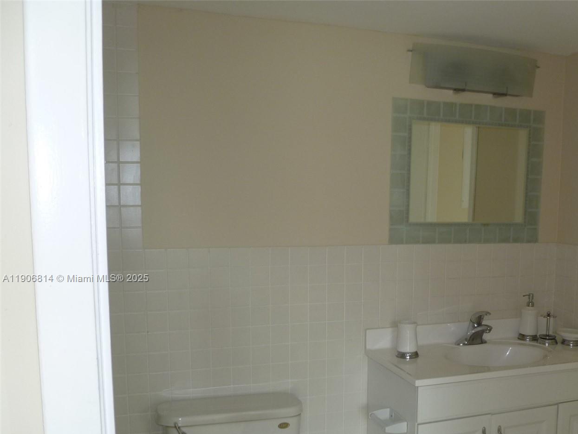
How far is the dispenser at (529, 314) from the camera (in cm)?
271.1
